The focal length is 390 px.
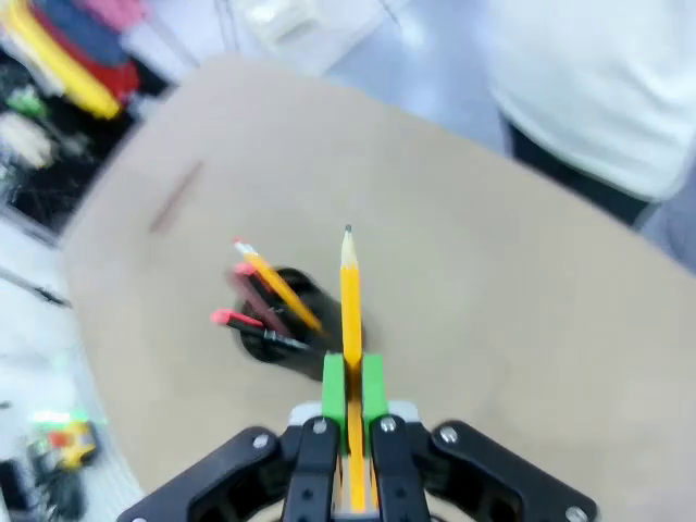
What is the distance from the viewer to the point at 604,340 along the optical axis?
11.71 inches

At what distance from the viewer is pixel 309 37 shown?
233.4 centimetres

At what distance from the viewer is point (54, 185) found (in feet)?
9.000

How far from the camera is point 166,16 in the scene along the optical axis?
12.465 feet

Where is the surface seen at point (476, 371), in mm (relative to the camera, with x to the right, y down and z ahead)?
(115, 89, 335)

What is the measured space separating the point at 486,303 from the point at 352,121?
30.5 cm

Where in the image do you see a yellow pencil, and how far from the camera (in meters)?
(350, 288), 0.134 meters

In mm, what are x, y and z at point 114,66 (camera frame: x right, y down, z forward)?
(-1078, -946, 1413)

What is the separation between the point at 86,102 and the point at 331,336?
1.778m

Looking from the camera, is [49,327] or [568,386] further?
[49,327]

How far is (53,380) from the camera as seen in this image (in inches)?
27.10

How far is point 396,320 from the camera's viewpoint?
383 millimetres

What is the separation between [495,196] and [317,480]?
368mm

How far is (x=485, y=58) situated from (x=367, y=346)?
1.876 metres

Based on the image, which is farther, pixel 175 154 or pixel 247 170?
pixel 175 154

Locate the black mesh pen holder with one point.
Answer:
(291,357)

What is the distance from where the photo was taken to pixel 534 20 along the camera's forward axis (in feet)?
1.176

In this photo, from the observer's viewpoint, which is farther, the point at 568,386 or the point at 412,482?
the point at 568,386

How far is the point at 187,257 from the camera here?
0.531m
